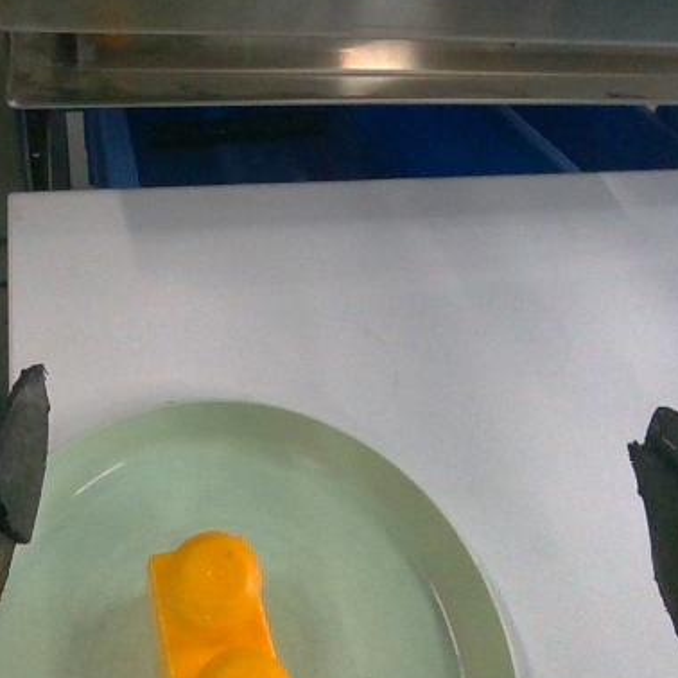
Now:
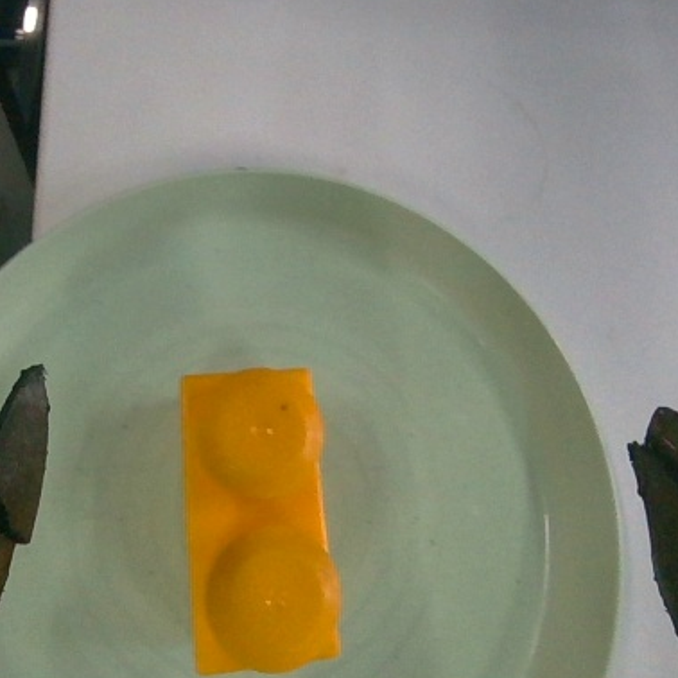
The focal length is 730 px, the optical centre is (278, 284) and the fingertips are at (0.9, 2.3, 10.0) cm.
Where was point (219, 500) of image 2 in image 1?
[190, 645]
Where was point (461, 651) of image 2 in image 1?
out of view
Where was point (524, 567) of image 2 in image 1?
out of view
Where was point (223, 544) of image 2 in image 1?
[198, 671]
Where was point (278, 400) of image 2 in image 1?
[224, 550]
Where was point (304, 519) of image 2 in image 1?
[257, 641]
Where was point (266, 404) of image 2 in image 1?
[215, 553]
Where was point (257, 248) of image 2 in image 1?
[191, 463]
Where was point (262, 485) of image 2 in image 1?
[220, 616]
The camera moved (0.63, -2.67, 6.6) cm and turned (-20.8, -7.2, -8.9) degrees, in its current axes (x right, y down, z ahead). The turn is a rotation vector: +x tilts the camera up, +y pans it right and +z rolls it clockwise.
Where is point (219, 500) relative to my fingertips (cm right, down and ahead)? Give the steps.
Match in image 1: (190, 645)
Lens distortion: small
With the camera's turn undone = (190, 645) rotated by (20.8, 7.2, 8.9) degrees = (257, 344)
Shift in y = 344 − 500 = -156 px
Pixels from centre = 344 − 284 = 60 px
Depth = (focal length × move down − pixels from centre × move ahead) ÷ shift = (730 × (-2.67) − 60 × 6.6) ÷ (-156) = (-1949.1 − 396) ÷ (-156) = -2345.1 ÷ (-156) = 15.0 cm
Right of the camera = (x − centre x) × depth ÷ focal length = (219 − 278) × 15.0 ÷ 730 = -1.2 cm
Down from the camera = (y − centre y) × depth ÷ focal length = (500 − 284) × 15.0 ÷ 730 = 4.4 cm
Offset = (right, down, depth) − fingertips = (-1.2, 4.4, 15.0) − (0.9, 2.3, 10.0) = (-2.1, 2.1, 5.0) cm
Between the fingers? no
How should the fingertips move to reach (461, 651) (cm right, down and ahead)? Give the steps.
Match in image 1: out of view, so can't triangulate
Estimated depth ≈ 18.6 cm
Right of the camera = (x − centre x) × depth ÷ focal length = (461 − 278) × 18.6 ÷ 730 = 4.7 cm
Down from the camera = (y − centre y) × depth ÷ focal length = (651 − 284) × 18.6 ÷ 730 = 9.4 cm
Offset = (right, down, depth) − fingertips = (4.7, 9.4, 18.6) − (0.9, 2.3, 10.0) = (3.8, 7.1, 8.6) cm
Between the fingers? no
